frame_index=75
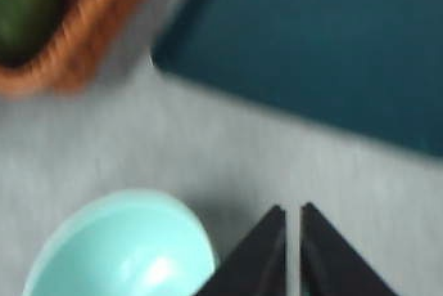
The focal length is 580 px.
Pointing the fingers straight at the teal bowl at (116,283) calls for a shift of 11.3 cm to the left and 18.4 cm down.
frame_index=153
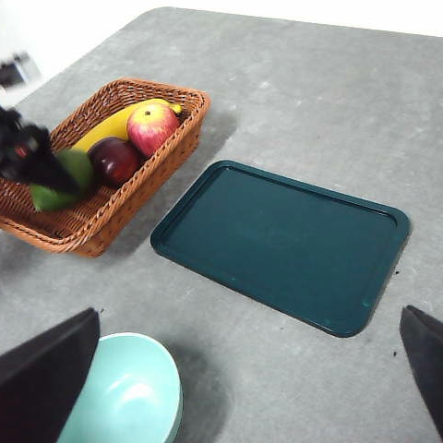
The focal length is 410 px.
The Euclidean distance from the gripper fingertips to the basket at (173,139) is 43.0 cm.
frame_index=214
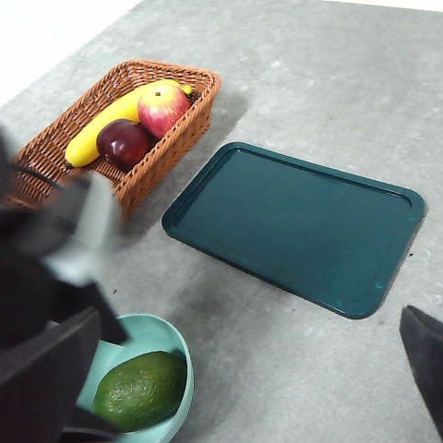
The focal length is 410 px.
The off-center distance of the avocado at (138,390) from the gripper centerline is 8.9 cm to the left.
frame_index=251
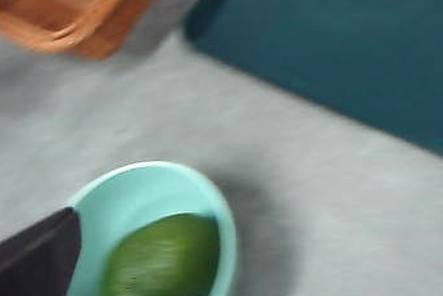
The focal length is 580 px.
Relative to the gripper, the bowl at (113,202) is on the left.
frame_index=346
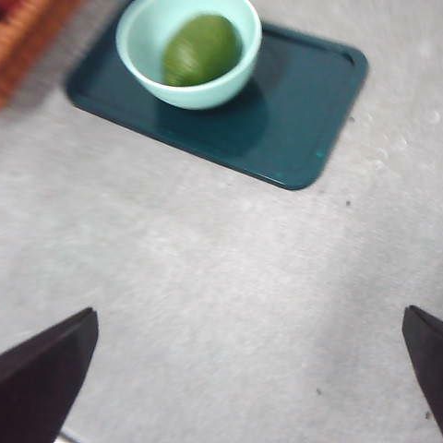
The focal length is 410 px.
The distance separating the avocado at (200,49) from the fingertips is 29.0 cm.
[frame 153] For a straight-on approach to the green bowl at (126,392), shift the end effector 11.5 cm to the left and 21.8 cm down.
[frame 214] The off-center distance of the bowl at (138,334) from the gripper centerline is 10.1 cm to the left.
